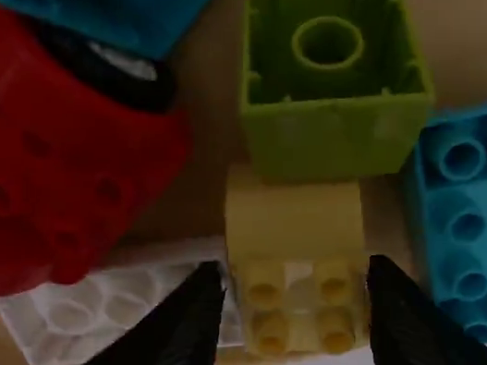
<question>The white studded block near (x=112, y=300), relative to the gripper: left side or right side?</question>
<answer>left</answer>
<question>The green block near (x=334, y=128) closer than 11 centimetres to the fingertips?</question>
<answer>Yes.</answer>
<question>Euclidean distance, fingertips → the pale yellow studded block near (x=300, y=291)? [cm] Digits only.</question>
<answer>0.7</answer>
